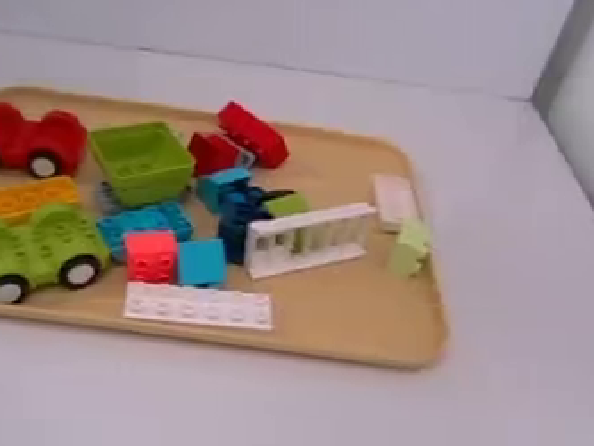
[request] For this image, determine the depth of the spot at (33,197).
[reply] 48.8 cm
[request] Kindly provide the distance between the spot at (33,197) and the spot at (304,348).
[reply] 21.9 cm
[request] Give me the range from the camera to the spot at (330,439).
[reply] 41.1 cm
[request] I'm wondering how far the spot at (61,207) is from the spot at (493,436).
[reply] 31.9 cm
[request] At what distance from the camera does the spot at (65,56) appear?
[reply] 70.6 cm
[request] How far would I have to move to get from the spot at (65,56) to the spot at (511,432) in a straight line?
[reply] 54.6 cm
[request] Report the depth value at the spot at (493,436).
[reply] 43.7 cm
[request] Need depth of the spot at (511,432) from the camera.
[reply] 44.2 cm
